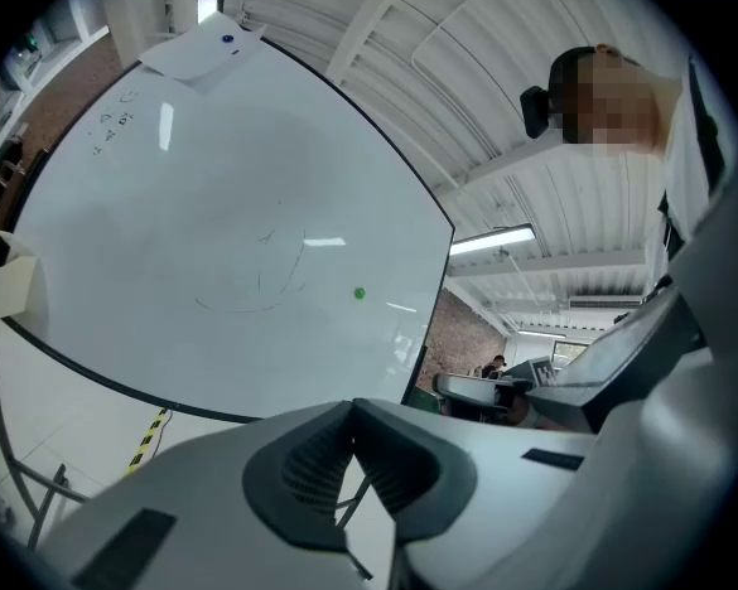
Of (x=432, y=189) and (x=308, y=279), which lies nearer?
(x=308, y=279)

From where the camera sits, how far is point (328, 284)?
46.6 centimetres

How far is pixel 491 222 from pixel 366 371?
108.25 inches

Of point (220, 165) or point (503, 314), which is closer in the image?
point (220, 165)

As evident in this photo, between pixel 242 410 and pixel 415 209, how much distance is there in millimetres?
826

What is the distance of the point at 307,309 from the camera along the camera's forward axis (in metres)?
0.431

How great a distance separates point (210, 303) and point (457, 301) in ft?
14.016

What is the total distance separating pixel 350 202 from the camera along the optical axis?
1.625 feet

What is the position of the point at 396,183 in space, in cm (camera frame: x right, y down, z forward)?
(10.1, -39.4, 61.9)

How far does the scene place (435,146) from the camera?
1674 millimetres

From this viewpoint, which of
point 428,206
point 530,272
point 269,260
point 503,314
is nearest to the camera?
point 269,260

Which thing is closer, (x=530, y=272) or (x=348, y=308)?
(x=348, y=308)

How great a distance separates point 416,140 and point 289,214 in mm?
2058

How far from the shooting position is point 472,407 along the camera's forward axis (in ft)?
0.709

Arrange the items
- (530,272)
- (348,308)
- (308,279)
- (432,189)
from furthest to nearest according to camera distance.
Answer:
(530,272) → (432,189) → (348,308) → (308,279)

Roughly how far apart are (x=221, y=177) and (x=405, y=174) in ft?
1.989

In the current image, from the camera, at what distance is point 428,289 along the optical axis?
2.522 ft

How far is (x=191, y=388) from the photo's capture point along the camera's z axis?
0.849 ft

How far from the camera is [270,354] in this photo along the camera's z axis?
374 mm

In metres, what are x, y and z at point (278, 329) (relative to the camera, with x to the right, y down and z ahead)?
(-0.199, 0.076, 0.386)

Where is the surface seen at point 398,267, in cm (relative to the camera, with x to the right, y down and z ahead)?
(9.8, -9.2, 63.8)

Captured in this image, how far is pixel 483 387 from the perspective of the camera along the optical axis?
0.203 metres

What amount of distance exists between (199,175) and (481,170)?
2.276m
